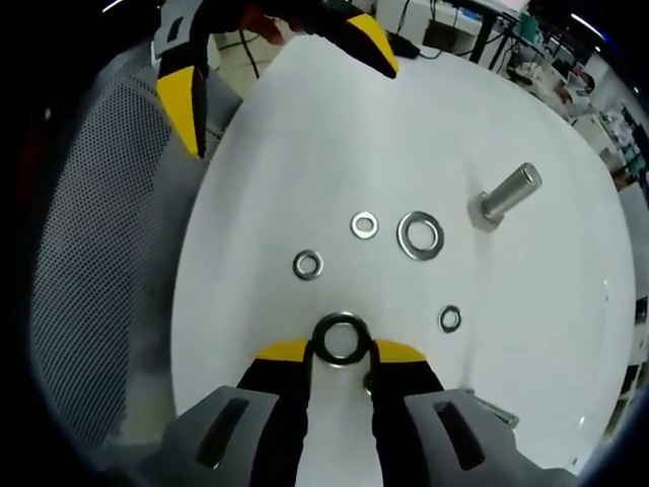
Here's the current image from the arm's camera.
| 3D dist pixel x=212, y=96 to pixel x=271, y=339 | 243 millimeters |
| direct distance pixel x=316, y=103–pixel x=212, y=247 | 168 millimeters |
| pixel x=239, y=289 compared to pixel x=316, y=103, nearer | pixel x=239, y=289 |
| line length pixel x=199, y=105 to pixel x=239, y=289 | 114 millimeters |
